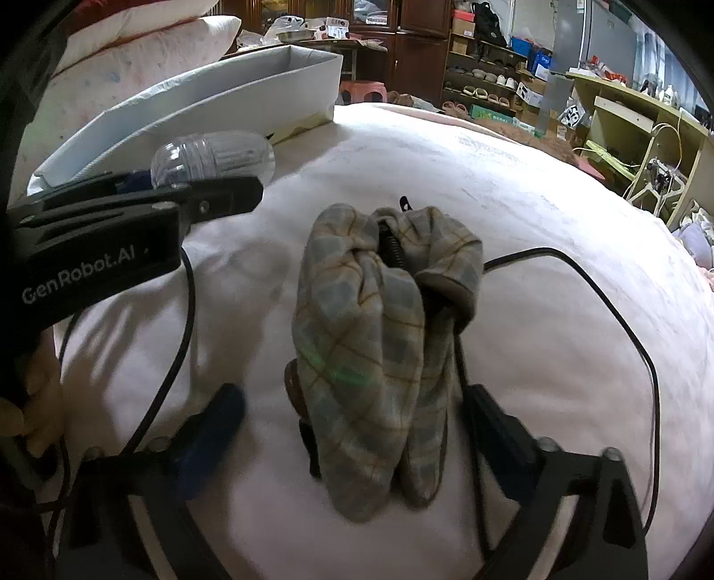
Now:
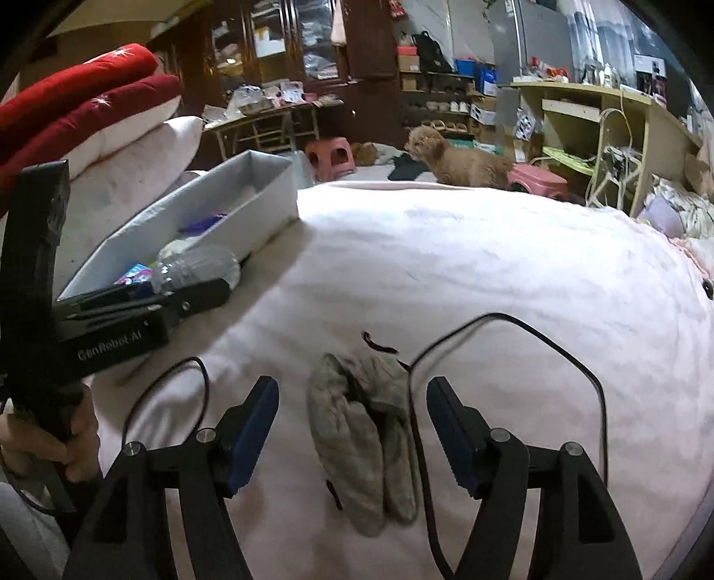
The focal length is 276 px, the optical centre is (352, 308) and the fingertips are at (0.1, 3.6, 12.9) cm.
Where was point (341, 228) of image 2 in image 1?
[383, 134]
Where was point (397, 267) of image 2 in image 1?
[450, 180]
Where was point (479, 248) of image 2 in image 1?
[537, 193]
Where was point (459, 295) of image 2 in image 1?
[522, 228]
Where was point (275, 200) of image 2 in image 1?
[312, 83]
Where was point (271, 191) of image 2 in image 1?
[310, 72]
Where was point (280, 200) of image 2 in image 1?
[317, 86]
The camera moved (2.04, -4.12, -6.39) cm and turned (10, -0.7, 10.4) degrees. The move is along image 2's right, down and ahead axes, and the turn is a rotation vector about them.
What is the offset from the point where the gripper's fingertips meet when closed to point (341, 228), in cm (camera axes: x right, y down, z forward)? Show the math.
Match in image 1: (383, 134)
Lens distortion: too large to triangulate
Depth ≈ 35.3 cm
Right of the camera ≈ -1.5 cm
Down from the camera ≈ -10.6 cm
Offset = (right, down, depth) − fingertips = (-1.5, -10.6, 35.3) − (0.1, 3.6, 12.9) = (-1.6, -14.2, 22.4) cm
Between the fingers? no
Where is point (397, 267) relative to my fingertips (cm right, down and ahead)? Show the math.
Match in image 1: (450, 180)
Lens distortion: too large to triangulate
Depth ≈ 28.5 cm
Right of the camera = (x − centre x) × depth ÷ focal length = (397 − 352) × 28.5 ÷ 276 = 4.6 cm
Down from the camera = (y − centre y) × depth ÷ focal length = (267 − 308) × 28.5 ÷ 276 = -4.2 cm
Offset = (right, down, depth) − fingertips = (4.6, -4.2, 28.5) − (0.1, 3.6, 12.9) = (4.5, -7.8, 15.6) cm
Between the fingers? no
